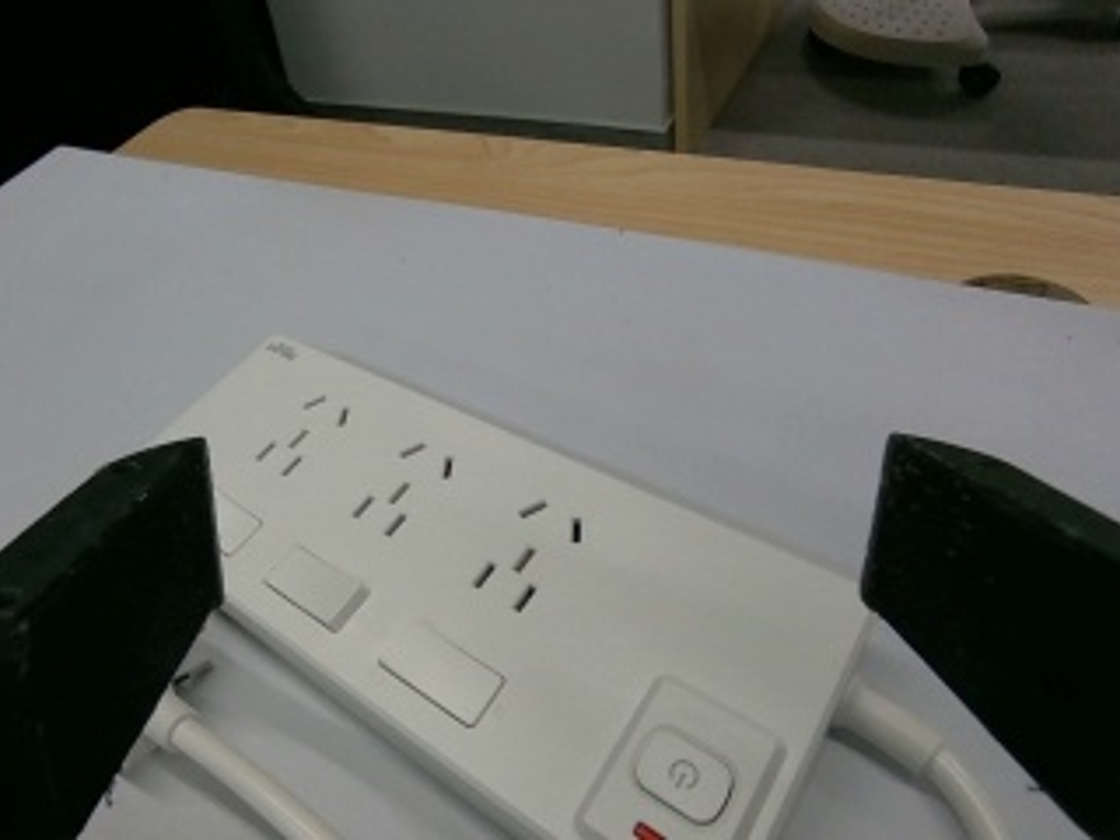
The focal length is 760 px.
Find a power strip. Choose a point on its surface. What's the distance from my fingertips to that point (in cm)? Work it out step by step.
Where the fingertips would meet: pixel (534, 463), depth ~ 11.2 cm
Power strip: pixel (586, 649), depth ~ 17.7 cm
Forward = object depth - fingertip depth = 17.7 - 11.2 = 6.5 cm
Right of the fingertips ~ 1.7 cm
Down from the fingertips ~ 4.7 cm
Distance = sqrt(forward**2 + right**2 + down**2) = sqrt(6.5**2 + 1.7**2 + 4.7**2) = 8.2 cm
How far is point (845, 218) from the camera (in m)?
0.332
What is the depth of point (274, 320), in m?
0.330
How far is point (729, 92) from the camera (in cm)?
153.2
